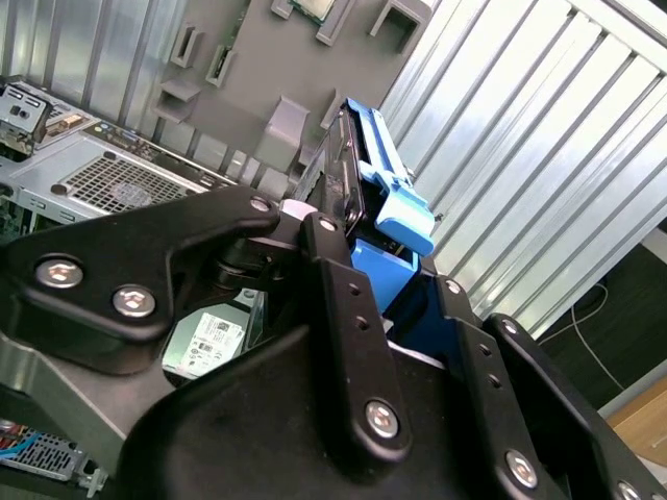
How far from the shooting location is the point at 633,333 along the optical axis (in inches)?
67.08

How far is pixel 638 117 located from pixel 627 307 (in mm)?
1530

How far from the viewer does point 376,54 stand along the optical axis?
40.5 centimetres

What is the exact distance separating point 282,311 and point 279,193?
1.303 feet

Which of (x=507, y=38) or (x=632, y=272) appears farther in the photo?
(x=632, y=272)

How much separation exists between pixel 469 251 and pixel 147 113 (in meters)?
0.41

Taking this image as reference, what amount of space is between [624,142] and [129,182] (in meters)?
0.52

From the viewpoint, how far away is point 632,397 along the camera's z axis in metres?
0.86

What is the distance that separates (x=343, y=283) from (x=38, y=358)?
2.20 inches

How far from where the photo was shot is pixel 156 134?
456 millimetres

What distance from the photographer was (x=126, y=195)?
1.176 feet

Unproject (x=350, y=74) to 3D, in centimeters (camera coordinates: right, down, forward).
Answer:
(1.9, -17.5, 41.4)

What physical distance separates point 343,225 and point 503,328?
5.7 centimetres

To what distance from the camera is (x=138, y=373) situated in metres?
0.07

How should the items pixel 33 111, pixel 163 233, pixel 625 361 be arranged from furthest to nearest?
1. pixel 625 361
2. pixel 33 111
3. pixel 163 233

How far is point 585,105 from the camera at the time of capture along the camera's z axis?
1.429ft

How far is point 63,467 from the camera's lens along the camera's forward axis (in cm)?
51.6

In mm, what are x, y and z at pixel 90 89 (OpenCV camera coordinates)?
(-256, -168, 432)

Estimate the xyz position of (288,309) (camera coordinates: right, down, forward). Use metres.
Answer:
(-0.011, 0.015, 0.102)

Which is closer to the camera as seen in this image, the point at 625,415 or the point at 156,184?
the point at 156,184

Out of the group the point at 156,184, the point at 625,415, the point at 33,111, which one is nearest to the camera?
the point at 33,111

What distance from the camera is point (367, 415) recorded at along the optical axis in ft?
0.21

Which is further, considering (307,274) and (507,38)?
(507,38)
